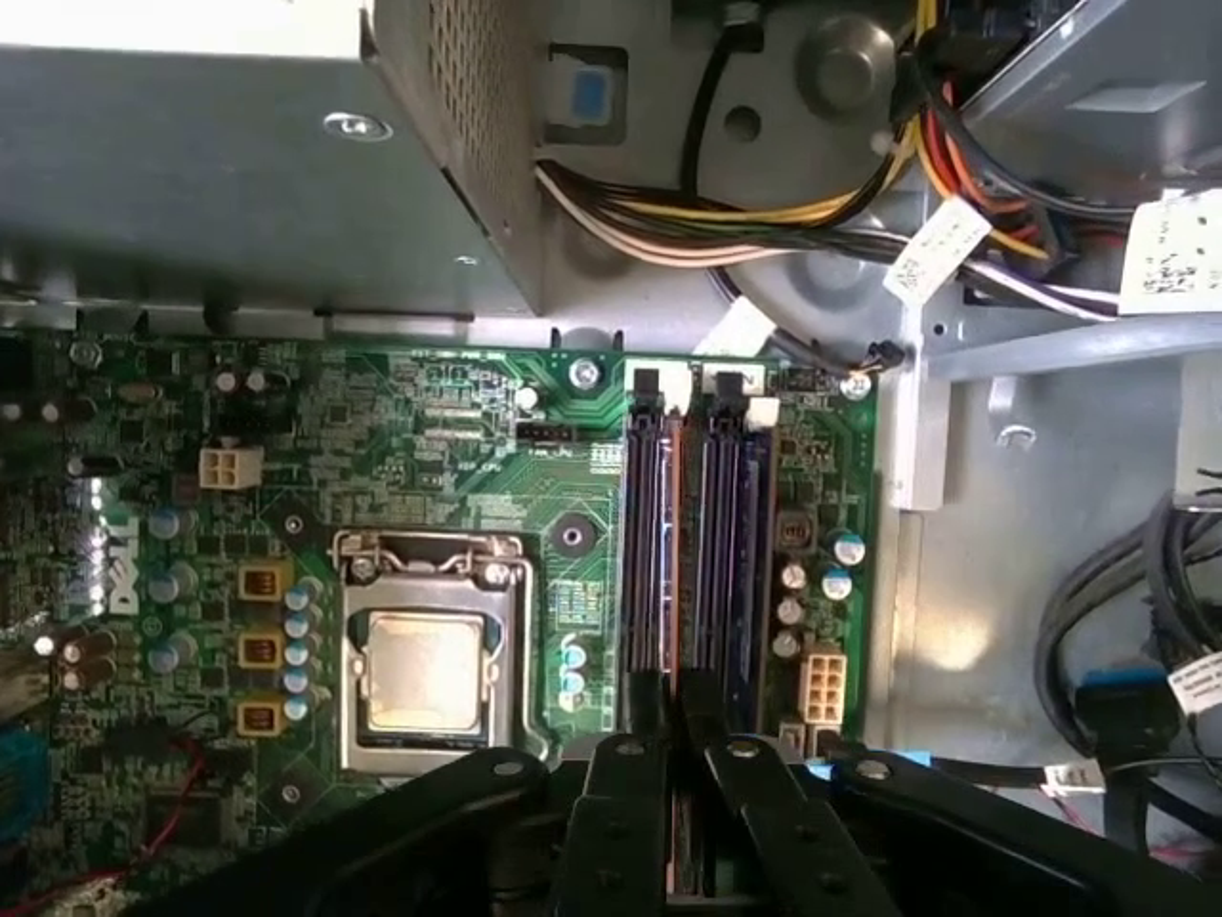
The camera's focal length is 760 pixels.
Operator: Would a 1 cm gap between the fingers be wide enough for the square processor socket at (422, 658)? (yes/no)
Robot: No
Operator: Without touching the camera, which way should the square processor socket at (422, 658) be moved sideways so that it's centred horizontally in the frame?
Robot: Right
Operator: If the CPU socket at (440, 602) marks the destination, how far should the square processor socket at (422, 658) travel left/right, up/down and forward/back as the camera sees it? Report lengths in centimetres.
Robot: Right 0.5 cm, up 1.5 cm and back 0.0 cm
